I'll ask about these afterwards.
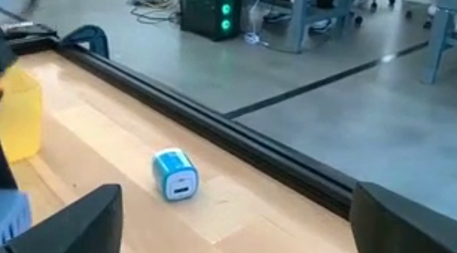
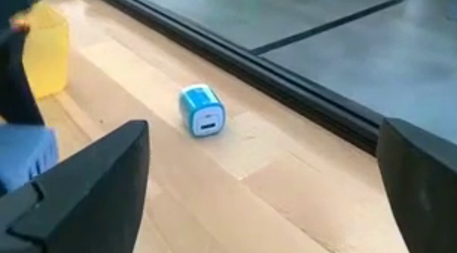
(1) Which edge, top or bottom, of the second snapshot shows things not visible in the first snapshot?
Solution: Bottom
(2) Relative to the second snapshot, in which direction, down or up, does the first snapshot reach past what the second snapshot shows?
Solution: Up
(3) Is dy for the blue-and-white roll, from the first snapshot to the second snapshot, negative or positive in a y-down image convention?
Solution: Negative
